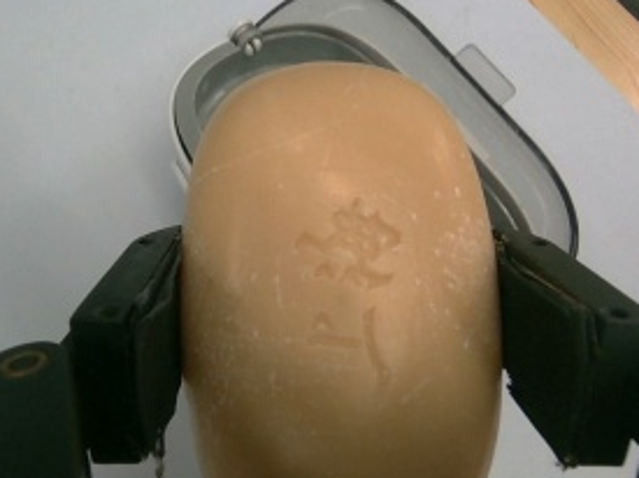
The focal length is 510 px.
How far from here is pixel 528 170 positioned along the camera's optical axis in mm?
149

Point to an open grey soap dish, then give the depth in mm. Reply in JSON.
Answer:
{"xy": [521, 175], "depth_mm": 154}

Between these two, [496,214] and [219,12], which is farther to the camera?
[219,12]

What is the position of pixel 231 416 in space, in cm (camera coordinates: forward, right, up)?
(7.2, -1.3, -2.5)

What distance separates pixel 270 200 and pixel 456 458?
4.6 cm

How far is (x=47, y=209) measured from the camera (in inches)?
7.22

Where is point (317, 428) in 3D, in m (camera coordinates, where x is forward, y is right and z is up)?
(0.069, 0.000, -0.026)

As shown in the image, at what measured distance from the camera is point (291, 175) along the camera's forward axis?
0.07 metres

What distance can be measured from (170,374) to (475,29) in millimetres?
213

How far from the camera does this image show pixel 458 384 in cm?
7.3

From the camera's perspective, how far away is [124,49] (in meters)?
0.20

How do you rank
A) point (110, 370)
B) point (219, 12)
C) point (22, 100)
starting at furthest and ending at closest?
point (219, 12) → point (22, 100) → point (110, 370)

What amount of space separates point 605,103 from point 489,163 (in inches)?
3.83

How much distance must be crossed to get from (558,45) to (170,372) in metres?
0.23

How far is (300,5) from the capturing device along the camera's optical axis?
0.16 metres

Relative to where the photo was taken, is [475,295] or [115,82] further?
[115,82]

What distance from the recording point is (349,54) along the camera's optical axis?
0.17m

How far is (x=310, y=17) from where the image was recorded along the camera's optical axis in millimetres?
165
